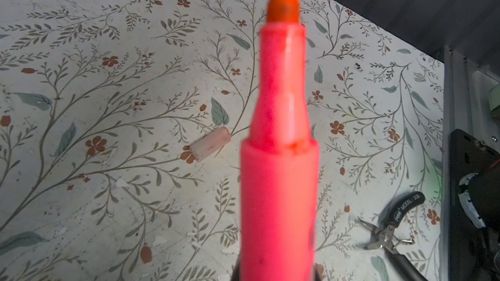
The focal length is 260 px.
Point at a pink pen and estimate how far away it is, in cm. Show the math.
Position in the image: (279, 156)
Opposite edges: (241, 163), (317, 164)
Size in pixels = √((317 - 241)² + (164 - 163)²) = 76 px
Real size ≈ 1.5 cm
Depth = focal length × real size / size in pixels = 260 × 1.5 / 76 = 5.1 cm
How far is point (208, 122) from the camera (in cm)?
25.6
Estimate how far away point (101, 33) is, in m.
0.277
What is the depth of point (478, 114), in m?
0.400
